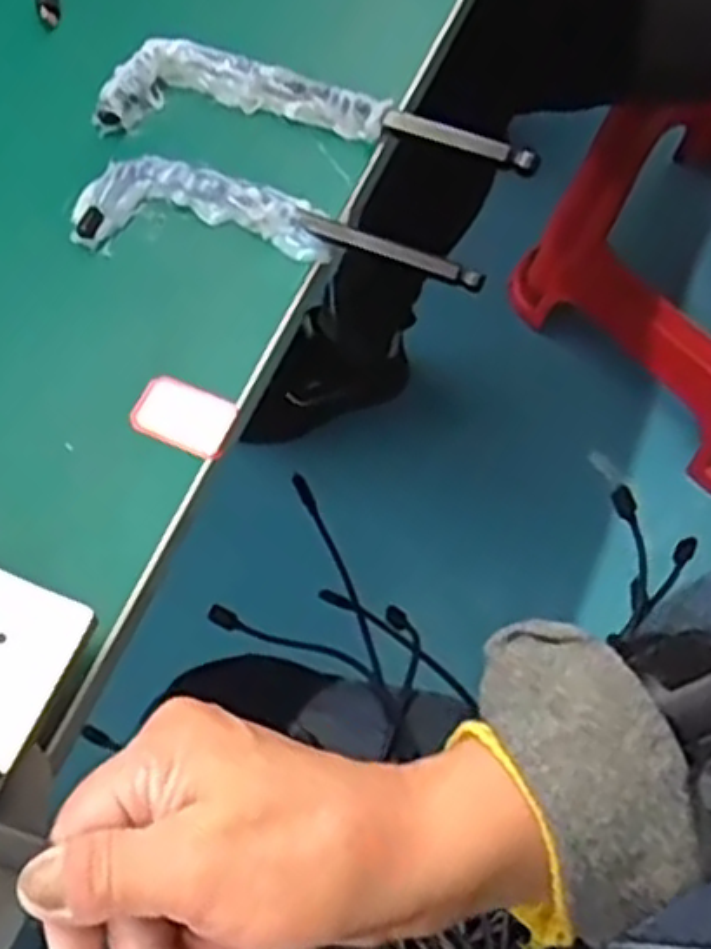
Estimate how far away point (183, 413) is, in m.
0.383
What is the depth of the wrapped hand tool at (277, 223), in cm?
41.9
